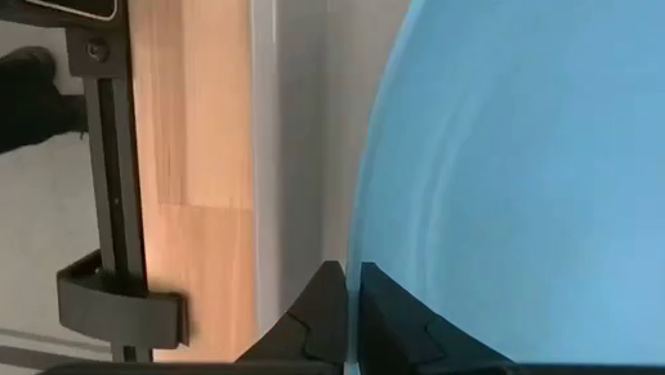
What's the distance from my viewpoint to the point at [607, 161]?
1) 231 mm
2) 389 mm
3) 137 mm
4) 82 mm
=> 3
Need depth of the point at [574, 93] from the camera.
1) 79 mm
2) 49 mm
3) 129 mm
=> 3
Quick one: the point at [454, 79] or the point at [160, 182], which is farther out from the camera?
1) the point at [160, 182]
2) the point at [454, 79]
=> 1
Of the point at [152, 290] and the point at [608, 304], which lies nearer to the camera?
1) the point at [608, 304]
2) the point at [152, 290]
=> 1
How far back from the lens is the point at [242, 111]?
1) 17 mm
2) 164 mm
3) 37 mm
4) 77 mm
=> 2
